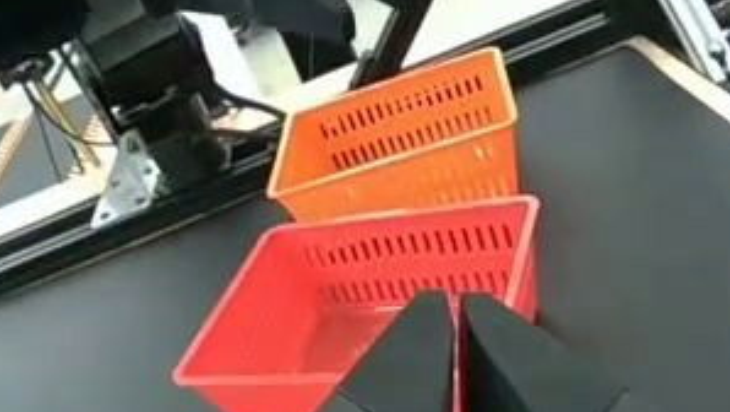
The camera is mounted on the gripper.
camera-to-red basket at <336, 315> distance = 44.8 centimeters
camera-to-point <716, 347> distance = 33.9 centimeters
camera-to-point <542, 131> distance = 53.9 centimeters
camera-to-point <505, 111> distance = 47.5 centimeters
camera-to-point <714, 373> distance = 32.9 centimeters
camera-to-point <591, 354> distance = 36.3 centimeters
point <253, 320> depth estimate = 40.8 centimeters
